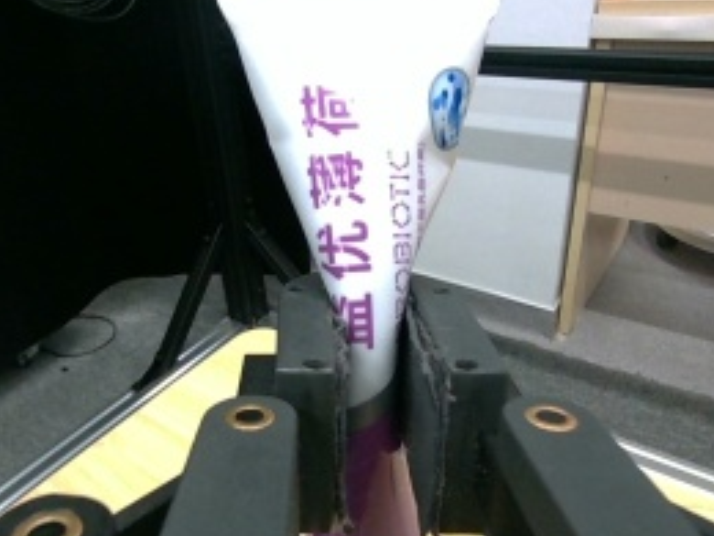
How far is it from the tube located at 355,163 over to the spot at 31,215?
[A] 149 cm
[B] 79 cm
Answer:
[A]
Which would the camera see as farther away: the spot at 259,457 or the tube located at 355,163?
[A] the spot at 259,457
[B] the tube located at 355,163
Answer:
[B]
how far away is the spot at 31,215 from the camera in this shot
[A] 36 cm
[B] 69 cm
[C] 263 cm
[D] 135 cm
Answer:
[D]
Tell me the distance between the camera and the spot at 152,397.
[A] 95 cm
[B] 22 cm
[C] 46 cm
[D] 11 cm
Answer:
[C]
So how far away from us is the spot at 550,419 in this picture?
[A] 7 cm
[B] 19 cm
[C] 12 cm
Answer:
[A]
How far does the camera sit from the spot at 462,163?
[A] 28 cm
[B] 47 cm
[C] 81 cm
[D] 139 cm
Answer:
[D]
